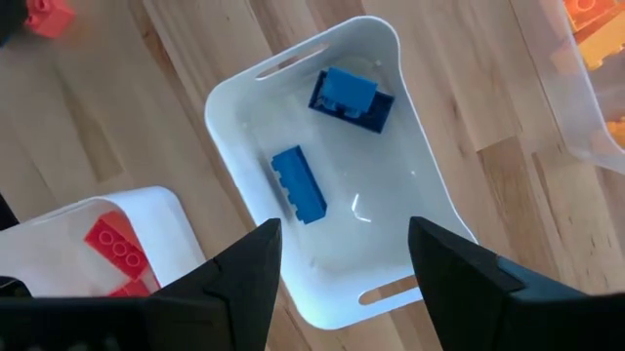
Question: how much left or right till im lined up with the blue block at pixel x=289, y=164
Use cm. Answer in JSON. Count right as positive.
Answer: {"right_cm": -3.3}

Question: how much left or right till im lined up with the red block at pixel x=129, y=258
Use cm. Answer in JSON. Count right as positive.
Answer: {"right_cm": -18.9}

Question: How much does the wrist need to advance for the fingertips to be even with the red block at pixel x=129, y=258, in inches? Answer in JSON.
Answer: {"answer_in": 6.1}

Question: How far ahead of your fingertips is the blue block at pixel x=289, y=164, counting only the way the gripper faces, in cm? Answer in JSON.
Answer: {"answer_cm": 15.3}

